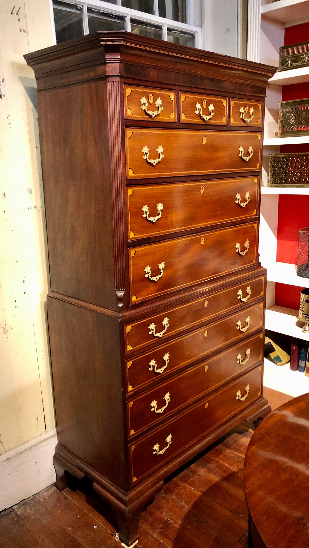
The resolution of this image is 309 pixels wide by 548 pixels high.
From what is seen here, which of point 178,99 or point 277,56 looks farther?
point 277,56

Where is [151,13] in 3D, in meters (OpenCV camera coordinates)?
(-0.02, -1.41, 2.39)

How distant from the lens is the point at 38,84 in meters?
1.80

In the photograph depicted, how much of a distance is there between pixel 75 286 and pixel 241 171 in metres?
0.96

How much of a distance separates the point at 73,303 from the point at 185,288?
48cm

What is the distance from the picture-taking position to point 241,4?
2.65 metres

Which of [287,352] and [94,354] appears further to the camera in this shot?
[287,352]

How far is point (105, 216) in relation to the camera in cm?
160

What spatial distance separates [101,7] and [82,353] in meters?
1.64

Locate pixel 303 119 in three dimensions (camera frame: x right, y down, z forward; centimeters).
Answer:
(86, -89, 255)

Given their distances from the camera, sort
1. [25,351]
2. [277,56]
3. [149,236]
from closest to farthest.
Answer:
[149,236], [25,351], [277,56]

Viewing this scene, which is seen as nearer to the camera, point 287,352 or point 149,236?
point 149,236

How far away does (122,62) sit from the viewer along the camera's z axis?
1470mm

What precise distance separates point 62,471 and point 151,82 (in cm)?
179

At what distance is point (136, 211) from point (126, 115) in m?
0.34

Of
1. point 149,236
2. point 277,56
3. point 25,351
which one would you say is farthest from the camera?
point 277,56

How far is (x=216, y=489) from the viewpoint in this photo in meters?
2.09

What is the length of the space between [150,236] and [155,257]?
0.29ft

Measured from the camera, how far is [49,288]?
2057 mm

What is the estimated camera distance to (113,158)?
1530 mm

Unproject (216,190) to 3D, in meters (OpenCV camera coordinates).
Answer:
(0.28, -0.38, 1.98)

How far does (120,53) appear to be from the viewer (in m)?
1.45

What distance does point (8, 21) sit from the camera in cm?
177
